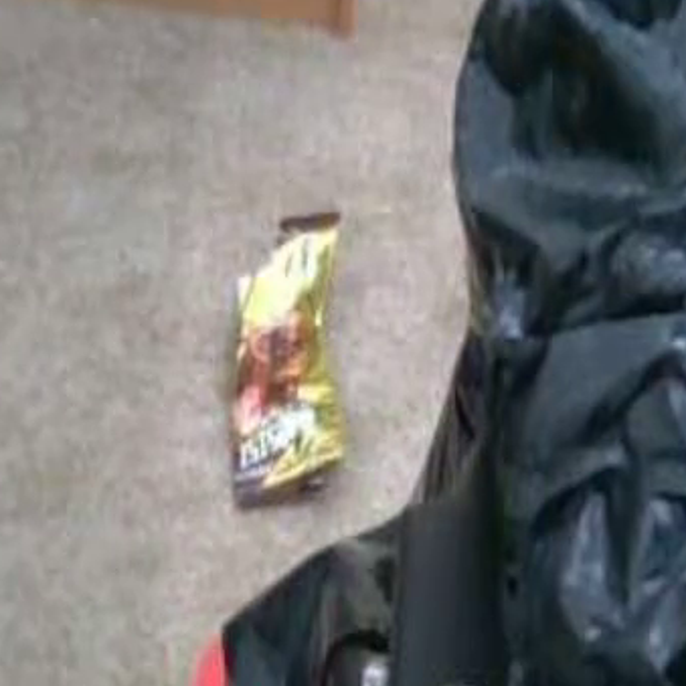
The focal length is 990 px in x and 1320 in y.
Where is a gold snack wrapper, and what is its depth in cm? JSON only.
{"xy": [288, 363], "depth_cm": 68.2}
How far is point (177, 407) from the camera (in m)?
0.665
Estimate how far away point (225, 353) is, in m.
0.703
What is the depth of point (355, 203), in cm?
82.7
